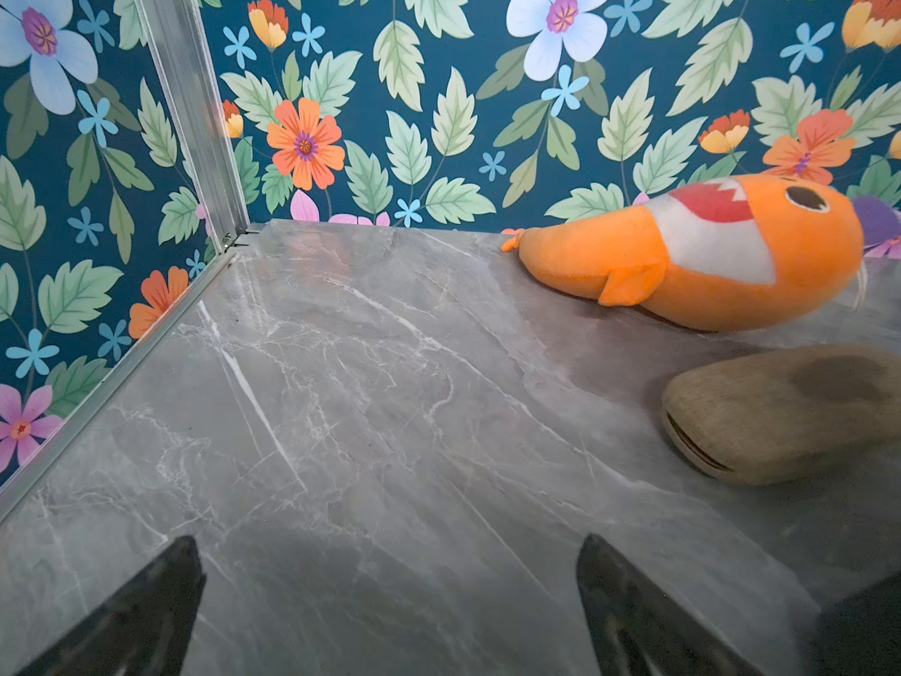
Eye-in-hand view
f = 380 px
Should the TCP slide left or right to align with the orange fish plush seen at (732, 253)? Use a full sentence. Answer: For alignment with the orange fish plush seen at (732, 253), the direction of travel is right.
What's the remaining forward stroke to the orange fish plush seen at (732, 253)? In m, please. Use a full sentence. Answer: The along-axis distance from the fingertips to the orange fish plush seen at (732, 253) works out to 0.171 m.
